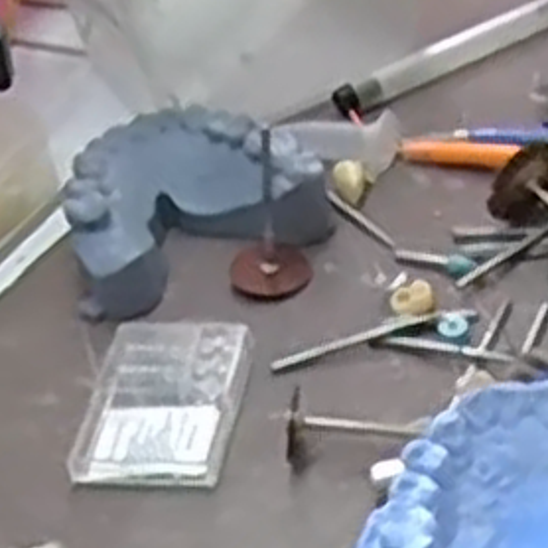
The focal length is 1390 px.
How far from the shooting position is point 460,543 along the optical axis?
0.27 meters

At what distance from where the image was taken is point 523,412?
0.28 metres

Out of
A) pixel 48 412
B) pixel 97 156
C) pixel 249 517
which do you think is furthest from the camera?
pixel 97 156

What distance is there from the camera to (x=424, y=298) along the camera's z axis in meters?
0.34

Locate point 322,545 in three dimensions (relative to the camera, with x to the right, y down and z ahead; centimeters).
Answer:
(1.0, 5.6, 29.5)

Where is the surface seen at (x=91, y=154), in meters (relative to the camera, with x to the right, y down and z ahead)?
(-0.049, -0.032, 0.381)

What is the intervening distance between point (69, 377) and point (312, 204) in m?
0.07

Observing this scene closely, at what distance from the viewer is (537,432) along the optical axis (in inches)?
10.97

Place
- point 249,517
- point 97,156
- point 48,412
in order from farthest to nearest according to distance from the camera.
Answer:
point 97,156, point 48,412, point 249,517

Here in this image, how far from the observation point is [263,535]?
29.9 centimetres

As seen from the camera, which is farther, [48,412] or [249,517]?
[48,412]

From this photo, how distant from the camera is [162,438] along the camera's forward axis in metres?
0.32

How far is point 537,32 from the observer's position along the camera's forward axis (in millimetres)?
430

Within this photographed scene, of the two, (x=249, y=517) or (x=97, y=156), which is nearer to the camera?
(x=249, y=517)

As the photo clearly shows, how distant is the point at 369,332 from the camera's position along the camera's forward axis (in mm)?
339

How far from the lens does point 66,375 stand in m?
0.35

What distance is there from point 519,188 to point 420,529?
4.72 inches

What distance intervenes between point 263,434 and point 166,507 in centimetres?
2.8

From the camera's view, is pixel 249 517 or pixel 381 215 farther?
pixel 381 215

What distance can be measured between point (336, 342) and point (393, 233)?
4.2 centimetres

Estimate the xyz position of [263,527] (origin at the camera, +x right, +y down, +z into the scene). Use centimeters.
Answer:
(-0.2, 5.3, 30.1)

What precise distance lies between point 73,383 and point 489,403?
4.45 inches

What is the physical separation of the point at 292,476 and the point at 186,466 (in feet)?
0.08
